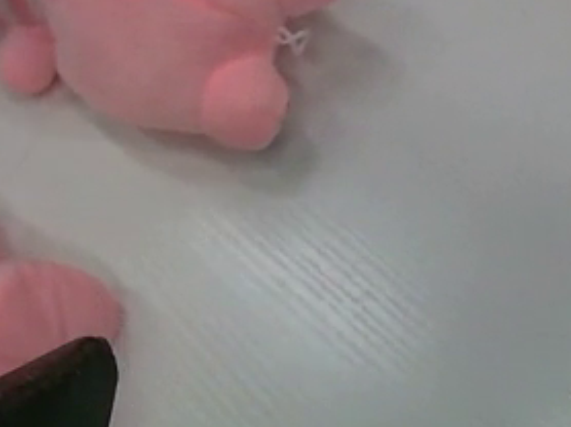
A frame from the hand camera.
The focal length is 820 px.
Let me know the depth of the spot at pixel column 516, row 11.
Roughly 36.6 cm.
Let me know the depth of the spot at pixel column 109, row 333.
Roughly 33.9 cm.
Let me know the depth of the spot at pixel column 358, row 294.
Roughly 33.3 cm.
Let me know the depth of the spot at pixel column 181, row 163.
Roughly 37.1 cm.
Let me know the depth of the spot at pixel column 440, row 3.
Roughly 37.6 cm.
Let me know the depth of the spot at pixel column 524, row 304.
Roughly 31.7 cm.
